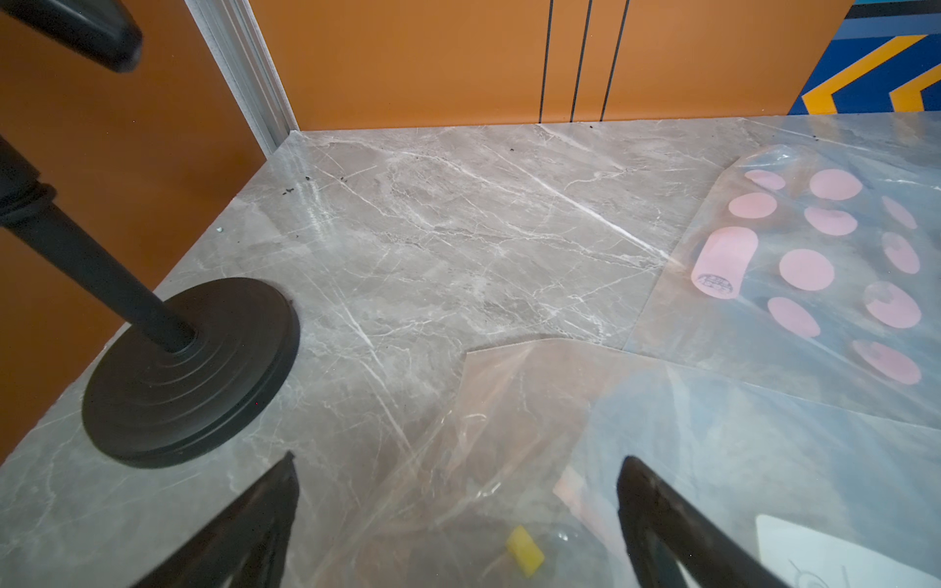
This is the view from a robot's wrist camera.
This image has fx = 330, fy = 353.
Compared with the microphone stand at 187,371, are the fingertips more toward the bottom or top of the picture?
Bottom.
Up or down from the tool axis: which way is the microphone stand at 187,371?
Down.
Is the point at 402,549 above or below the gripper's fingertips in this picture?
Below.
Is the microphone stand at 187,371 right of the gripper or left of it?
Left.
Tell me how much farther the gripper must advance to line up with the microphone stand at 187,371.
Around 3.2 inches.
